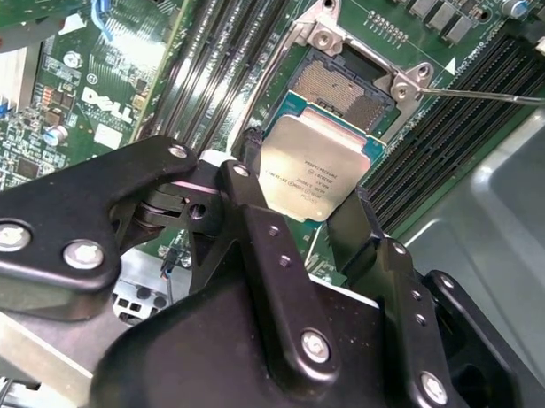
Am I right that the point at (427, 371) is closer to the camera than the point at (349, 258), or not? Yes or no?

yes

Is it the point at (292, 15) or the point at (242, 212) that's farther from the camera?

the point at (292, 15)

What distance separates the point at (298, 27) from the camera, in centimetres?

around 16 cm

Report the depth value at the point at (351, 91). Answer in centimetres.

around 17 cm

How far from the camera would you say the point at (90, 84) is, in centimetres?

around 18 cm

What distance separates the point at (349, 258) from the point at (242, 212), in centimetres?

around 6 cm

